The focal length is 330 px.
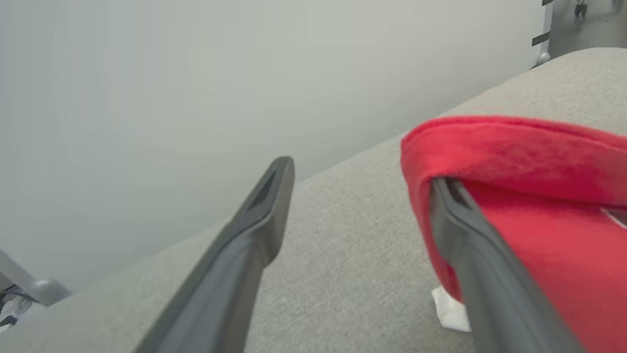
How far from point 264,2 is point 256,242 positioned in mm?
493

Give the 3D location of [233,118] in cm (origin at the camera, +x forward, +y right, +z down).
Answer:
(55.9, -13.6, -10.0)

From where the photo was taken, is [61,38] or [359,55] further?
[359,55]

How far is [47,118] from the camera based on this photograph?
0.470m

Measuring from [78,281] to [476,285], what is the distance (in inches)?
28.90

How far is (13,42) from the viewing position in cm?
41.0

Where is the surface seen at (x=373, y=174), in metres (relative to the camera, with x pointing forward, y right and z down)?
(0.378, 0.071, -0.002)

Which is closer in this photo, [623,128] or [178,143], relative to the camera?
[623,128]

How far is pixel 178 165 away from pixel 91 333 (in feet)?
1.008

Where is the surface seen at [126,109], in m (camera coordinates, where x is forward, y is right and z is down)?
(0.497, -0.279, -0.101)

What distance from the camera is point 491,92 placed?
0.472 m

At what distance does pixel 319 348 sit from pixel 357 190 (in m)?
0.169

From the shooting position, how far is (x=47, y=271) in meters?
0.594

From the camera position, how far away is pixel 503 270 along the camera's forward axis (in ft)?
0.217

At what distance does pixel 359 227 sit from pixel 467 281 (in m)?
0.237

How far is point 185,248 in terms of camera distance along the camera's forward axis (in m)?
0.380

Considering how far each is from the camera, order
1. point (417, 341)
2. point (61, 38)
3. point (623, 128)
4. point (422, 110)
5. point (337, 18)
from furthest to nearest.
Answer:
point (422, 110), point (337, 18), point (61, 38), point (623, 128), point (417, 341)

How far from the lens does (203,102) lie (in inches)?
20.85

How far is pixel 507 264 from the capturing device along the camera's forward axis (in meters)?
0.067

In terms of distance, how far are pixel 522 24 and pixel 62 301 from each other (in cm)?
94.9

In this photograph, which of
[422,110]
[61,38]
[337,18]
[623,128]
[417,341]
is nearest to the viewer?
[417,341]

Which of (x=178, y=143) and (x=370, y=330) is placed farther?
(x=178, y=143)

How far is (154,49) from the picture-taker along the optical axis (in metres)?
0.466
